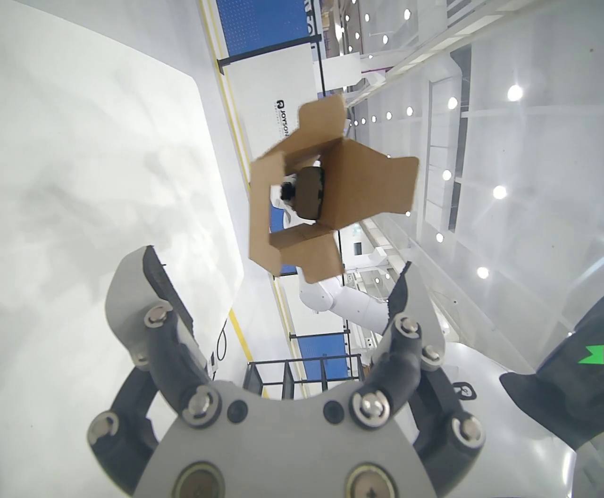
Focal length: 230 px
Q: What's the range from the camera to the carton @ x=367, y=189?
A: 6.5 inches.
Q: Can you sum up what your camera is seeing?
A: My two-fingered gripper is in the foreground of a bright, white industrial space, with a cardboard box ahead that has a dark object inside, next to a large white surface.
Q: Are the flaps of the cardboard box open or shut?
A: The box's flaps are open.
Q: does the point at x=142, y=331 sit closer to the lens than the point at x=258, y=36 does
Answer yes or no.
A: Yes.
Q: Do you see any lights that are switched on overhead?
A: Yes, several ceiling lights are lit.
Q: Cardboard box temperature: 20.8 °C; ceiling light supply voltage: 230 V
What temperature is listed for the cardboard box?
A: 20.8 °C
